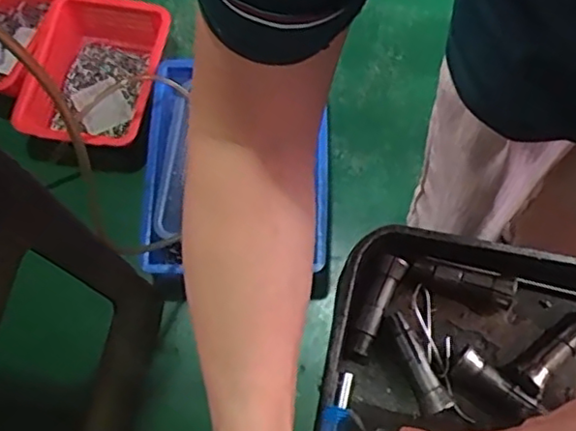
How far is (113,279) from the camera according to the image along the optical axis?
0.900 meters

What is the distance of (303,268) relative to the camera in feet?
1.106

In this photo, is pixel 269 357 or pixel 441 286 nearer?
pixel 269 357

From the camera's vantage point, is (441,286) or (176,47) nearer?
(441,286)

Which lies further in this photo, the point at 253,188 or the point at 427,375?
the point at 427,375

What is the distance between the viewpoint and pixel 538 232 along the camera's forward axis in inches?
33.26

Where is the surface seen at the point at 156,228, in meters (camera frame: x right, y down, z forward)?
(-0.224, 0.022, 1.099)

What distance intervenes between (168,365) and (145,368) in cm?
7.1

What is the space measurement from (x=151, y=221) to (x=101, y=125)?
0.253 meters

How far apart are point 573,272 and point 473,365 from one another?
10.2cm

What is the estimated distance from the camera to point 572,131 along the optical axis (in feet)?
1.528

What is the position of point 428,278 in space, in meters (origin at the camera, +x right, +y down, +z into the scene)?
(0.104, 0.047, 0.468)

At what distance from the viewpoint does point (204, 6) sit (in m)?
0.273

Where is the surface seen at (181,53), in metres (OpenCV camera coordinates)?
(-0.217, -0.331, 1.314)

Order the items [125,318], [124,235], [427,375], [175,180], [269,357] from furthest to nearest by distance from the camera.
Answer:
[124,235] > [175,180] > [125,318] > [427,375] > [269,357]

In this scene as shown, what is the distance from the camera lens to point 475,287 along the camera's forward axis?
456mm

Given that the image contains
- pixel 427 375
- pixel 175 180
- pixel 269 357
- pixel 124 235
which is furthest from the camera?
pixel 124 235

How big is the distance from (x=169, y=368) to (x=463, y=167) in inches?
29.32

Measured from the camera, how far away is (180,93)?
1.204 meters

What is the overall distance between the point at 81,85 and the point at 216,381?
111.4 cm

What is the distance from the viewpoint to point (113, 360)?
3.195 feet

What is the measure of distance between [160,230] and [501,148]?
0.696m

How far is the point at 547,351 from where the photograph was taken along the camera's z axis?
44.0 cm
